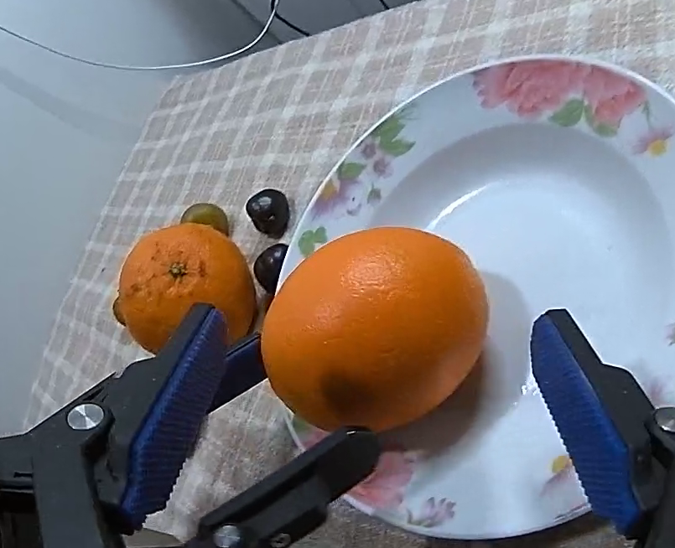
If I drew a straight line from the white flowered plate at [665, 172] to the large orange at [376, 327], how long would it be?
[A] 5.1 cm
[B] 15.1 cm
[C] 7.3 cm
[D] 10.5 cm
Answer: D
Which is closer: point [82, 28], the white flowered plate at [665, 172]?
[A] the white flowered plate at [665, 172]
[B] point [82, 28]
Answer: A
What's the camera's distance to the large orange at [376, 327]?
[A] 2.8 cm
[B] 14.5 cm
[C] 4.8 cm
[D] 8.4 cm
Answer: B
